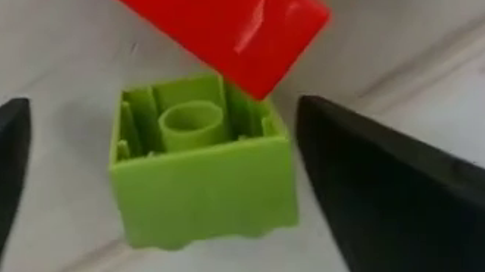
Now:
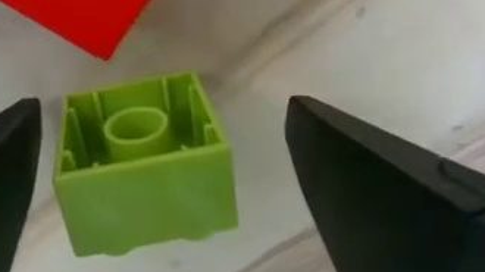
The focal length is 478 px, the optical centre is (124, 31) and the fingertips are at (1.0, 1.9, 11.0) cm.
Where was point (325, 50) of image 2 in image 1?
[442, 104]
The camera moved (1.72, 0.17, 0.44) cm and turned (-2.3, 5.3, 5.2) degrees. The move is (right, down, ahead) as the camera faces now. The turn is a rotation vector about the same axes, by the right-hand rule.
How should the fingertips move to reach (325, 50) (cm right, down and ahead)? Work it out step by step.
In image 1: (442, 104)
Lens distortion: small
Without the rotation = (442, 104) rotated by (2.3, -5.3, -5.2) degrees = (385, 56)
Disparity in x = 385 − 325 = 60 px
Pixels from centre = 385 − 124 = 261 px
Depth = (focal length × move right − pixels from centre × move ahead) ÷ disparity = (478 × 1.72 − 261 × 0.44) ÷ 60 = (822.16 − 114.84) ÷ 60 = 707.32 ÷ 60 = 11.8 cm
Right of the camera = (x − centre x) × depth ÷ focal length = (325 − 124) × 11.8 ÷ 478 = 5.0 cm
Down from the camera = (y − centre y) × depth ÷ focal length = (50 − 31) × 11.8 ÷ 478 = 0.5 cm
From the fingertips = (right, down, depth) − fingertips = (5.0, 0.5, 11.8) − (1.0, 1.9, 11.0) = (4.0, -1.4, 0.8) cm
If I closed now, would that point be between the fingertips? maybe
